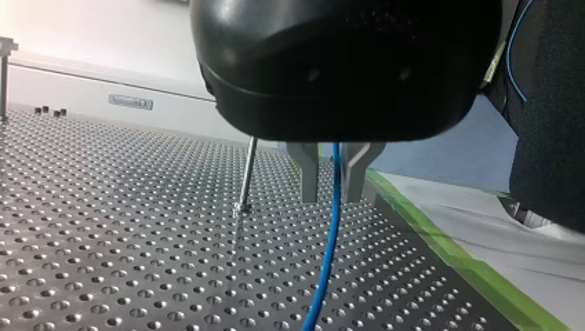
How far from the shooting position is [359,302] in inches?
11.35

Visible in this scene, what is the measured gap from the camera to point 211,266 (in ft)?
0.973

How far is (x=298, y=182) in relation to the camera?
0.588 m

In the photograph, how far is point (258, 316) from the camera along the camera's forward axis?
24.8cm

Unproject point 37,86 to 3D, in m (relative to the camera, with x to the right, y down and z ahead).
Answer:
(-0.710, -0.253, 1.151)

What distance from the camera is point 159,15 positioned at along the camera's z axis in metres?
1.388

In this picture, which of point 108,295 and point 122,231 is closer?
point 108,295

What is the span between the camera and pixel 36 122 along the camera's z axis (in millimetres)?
627

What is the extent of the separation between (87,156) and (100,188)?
0.119 metres

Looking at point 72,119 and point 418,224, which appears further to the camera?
point 72,119

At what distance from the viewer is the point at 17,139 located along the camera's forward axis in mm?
511

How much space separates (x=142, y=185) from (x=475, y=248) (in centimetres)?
36.6

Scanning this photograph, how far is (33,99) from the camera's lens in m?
1.159

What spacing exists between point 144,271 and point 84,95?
106.7 centimetres

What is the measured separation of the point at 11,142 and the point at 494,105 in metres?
1.206

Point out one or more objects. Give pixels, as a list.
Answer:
- thin post (246, 171)

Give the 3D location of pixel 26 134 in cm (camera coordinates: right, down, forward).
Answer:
(-35.1, -5.7, 54.5)

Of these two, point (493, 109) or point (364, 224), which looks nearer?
point (364, 224)
